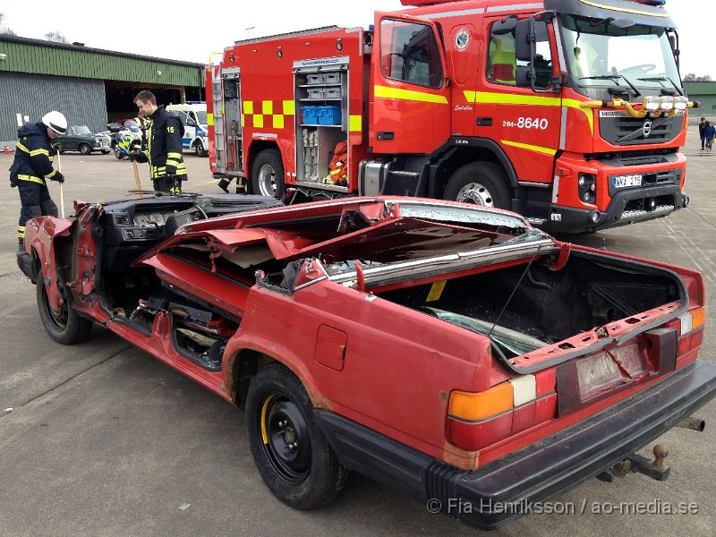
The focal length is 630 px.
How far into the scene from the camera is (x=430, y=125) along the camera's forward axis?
7.91 meters

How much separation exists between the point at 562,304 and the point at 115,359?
10.1 feet

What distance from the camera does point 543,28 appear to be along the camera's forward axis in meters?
6.66

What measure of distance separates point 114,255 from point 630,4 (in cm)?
637

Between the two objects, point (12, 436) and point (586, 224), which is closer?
point (12, 436)

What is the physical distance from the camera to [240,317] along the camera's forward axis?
3109mm

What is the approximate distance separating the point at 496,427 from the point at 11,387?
3.36 m

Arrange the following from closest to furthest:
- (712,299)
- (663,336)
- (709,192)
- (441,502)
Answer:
(441,502) < (663,336) < (712,299) < (709,192)

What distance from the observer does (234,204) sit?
445 centimetres

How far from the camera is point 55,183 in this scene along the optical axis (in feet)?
48.6

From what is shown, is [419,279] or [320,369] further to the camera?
[419,279]

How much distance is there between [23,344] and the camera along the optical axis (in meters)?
4.84

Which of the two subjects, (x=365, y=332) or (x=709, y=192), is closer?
(x=365, y=332)

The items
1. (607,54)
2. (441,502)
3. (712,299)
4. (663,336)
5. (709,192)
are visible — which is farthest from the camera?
(709,192)

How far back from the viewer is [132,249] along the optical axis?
4199mm

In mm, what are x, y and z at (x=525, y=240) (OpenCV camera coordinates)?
(915, -154, 3445)

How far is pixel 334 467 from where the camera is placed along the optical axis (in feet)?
8.35

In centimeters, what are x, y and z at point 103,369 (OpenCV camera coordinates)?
(-175, 69, 435)

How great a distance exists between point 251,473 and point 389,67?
6102 mm

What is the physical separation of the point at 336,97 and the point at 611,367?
6.98m

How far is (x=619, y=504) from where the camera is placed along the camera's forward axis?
2824 millimetres

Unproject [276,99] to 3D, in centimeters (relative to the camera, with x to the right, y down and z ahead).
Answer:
(-128, -263, 986)

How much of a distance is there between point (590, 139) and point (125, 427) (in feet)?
17.3
